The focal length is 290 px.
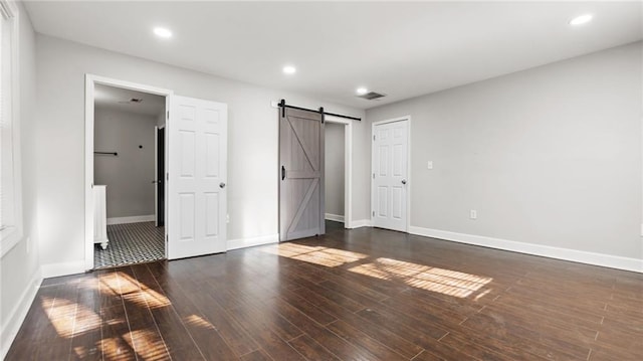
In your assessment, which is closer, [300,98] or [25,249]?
[25,249]

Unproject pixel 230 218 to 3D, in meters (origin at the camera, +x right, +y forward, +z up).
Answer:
(-1.35, 4.30, -0.57)

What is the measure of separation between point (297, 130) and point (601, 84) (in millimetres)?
4060

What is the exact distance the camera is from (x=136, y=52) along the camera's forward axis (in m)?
3.42

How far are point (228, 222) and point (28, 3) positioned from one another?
301cm

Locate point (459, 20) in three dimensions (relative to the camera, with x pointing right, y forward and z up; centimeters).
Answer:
(130, 273, 150)

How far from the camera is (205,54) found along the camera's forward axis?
3.48 m

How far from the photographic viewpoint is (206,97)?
13.5 feet

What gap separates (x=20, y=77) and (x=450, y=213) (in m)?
5.41

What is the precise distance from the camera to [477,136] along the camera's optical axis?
4547mm

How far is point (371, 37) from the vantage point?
10.1 ft

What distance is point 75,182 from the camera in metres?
3.18

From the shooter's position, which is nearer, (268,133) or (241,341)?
(241,341)

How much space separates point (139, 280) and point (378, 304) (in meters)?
2.40

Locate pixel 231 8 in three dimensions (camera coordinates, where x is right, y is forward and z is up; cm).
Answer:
(-79, 256, 151)

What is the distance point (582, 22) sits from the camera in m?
2.78

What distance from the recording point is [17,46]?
2.26 m

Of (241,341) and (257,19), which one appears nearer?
(241,341)

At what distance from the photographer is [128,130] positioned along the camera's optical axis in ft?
22.3

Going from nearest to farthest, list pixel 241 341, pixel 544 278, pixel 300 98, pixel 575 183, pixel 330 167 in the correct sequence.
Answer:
1. pixel 241 341
2. pixel 544 278
3. pixel 575 183
4. pixel 300 98
5. pixel 330 167

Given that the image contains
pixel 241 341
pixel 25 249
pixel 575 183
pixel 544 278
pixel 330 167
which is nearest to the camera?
pixel 241 341

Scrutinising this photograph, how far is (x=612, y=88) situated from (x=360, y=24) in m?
3.07

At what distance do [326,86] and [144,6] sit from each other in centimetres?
274
